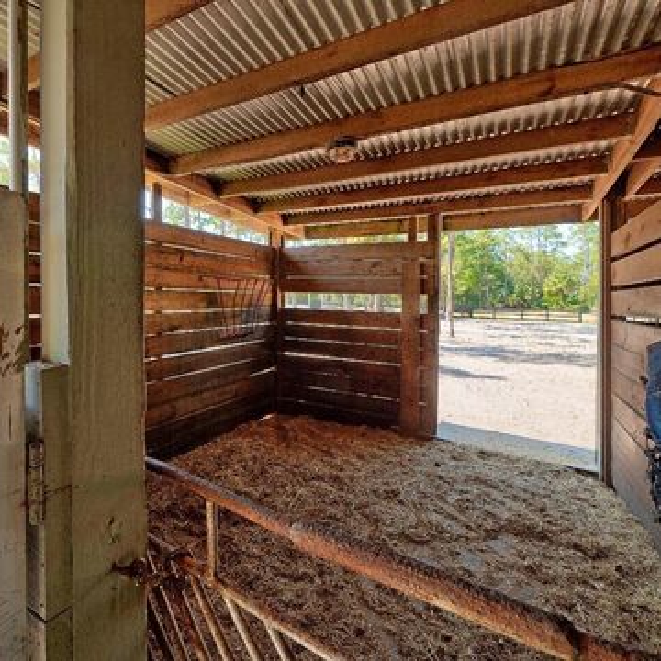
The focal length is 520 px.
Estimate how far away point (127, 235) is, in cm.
82.7
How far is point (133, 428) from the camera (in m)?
0.844
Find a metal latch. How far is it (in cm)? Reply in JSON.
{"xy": [35, 481], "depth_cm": 74.4}
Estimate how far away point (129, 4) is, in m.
0.816
